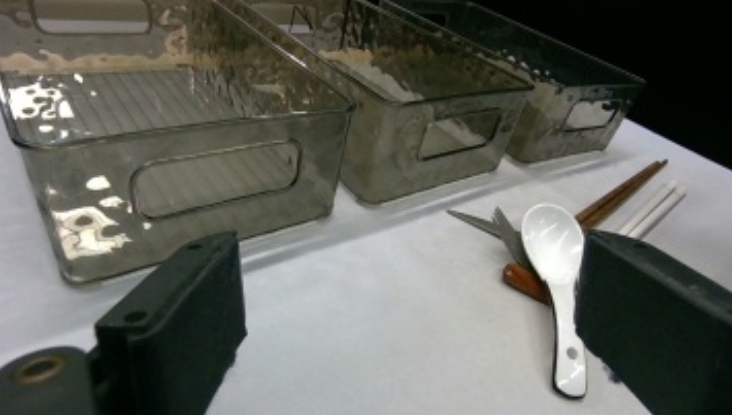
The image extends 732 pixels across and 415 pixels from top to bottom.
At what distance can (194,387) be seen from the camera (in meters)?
0.072

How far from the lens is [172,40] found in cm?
41.8

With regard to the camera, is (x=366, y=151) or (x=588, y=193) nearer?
(x=366, y=151)

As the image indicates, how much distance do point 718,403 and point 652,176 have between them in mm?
456

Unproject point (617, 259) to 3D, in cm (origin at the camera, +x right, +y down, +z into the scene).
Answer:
(4.9, 1.0, 8.5)

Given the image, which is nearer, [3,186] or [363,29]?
[3,186]

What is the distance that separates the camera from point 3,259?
0.215m

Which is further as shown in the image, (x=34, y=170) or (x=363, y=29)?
(x=363, y=29)

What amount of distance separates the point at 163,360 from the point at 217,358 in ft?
0.069

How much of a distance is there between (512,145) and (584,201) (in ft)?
0.259

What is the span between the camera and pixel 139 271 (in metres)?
0.223

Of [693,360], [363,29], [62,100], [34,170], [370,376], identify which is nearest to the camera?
[693,360]

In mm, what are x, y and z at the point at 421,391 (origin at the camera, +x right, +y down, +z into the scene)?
(25, 83, 199)

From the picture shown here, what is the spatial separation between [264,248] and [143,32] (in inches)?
10.59

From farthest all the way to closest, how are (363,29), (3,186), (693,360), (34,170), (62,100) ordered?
(363,29) → (62,100) → (3,186) → (34,170) → (693,360)

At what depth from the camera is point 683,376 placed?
0.229 feet

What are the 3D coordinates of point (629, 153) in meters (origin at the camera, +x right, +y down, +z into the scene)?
(0.290, -0.059, 0.484)

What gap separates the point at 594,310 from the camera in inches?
3.60

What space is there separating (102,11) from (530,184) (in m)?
0.388

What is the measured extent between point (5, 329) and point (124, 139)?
94 mm

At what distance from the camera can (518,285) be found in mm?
264

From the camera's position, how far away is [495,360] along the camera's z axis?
8.70 inches

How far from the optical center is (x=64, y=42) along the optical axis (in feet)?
1.220
